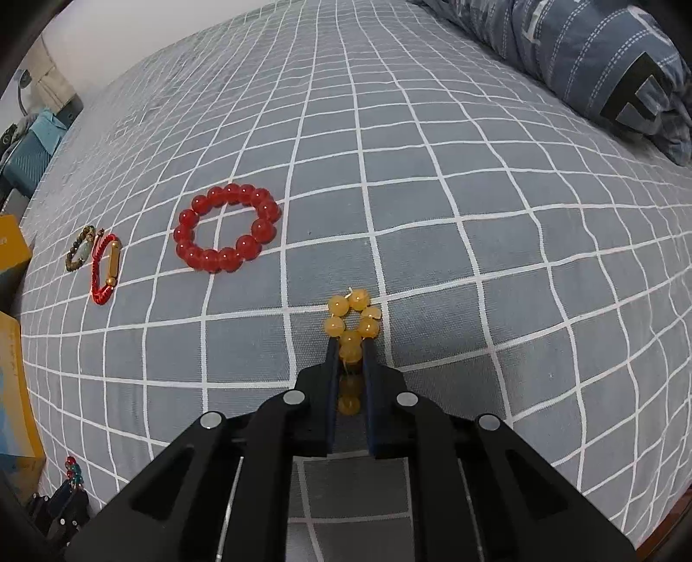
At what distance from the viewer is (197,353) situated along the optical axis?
12.4 cm

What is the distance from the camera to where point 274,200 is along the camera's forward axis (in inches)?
6.36

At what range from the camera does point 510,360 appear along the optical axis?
10.8cm

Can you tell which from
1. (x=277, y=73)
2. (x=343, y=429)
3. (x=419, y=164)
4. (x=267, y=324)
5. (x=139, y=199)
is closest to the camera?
(x=343, y=429)

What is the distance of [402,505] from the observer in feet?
0.29

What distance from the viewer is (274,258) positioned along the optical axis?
143mm

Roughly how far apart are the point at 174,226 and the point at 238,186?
2.37 inches

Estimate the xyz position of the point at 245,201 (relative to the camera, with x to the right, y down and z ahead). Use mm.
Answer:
(-72, -53, 161)

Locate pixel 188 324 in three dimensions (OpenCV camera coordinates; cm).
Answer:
(-9.5, 2.5, 13.1)

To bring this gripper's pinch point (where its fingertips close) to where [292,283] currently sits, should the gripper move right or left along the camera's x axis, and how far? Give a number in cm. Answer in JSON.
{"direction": "left", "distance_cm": 3.2}

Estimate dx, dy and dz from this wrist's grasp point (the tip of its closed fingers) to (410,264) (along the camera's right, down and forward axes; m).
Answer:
(0.028, -0.045, 0.004)

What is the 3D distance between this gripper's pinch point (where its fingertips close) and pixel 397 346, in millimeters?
23

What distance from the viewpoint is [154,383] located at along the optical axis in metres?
0.12

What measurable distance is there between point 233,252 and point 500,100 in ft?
0.98

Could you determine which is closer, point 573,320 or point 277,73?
point 573,320

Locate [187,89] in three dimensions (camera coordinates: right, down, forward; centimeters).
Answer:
(-32.1, -37.2, 33.7)

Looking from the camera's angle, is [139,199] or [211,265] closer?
[211,265]

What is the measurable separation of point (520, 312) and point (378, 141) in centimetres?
15.2

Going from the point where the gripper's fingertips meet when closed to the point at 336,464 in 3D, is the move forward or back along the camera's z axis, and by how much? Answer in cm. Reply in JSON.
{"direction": "back", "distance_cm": 3.0}

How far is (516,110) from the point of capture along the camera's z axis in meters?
0.19

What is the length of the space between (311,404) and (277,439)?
0.065 ft

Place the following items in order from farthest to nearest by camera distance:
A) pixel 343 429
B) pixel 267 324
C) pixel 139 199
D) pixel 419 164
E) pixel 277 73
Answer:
pixel 277 73 → pixel 139 199 → pixel 419 164 → pixel 267 324 → pixel 343 429

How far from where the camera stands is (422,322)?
12.1cm

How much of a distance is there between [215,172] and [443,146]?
181 millimetres

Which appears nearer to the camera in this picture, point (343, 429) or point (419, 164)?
point (343, 429)

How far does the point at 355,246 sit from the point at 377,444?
0.10 m

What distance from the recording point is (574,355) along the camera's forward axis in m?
0.10
